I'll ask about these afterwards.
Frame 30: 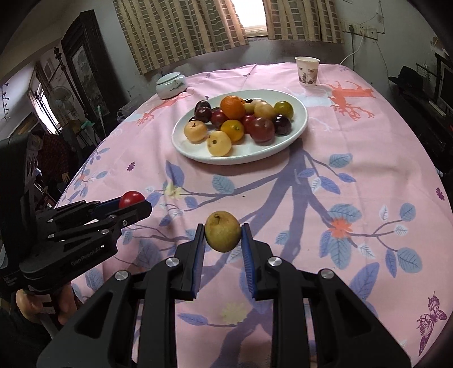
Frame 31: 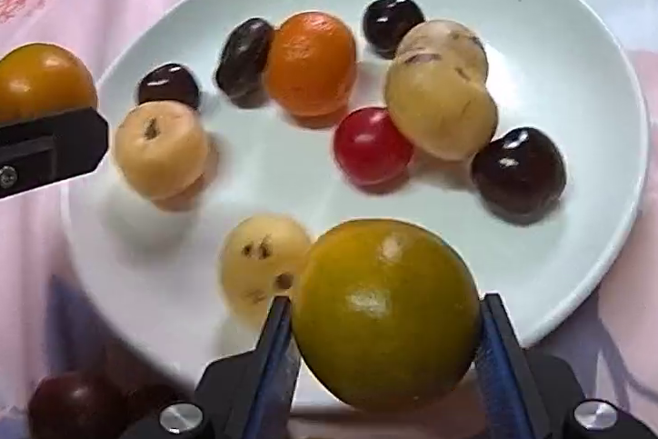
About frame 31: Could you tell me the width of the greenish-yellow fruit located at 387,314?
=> 3.7 cm
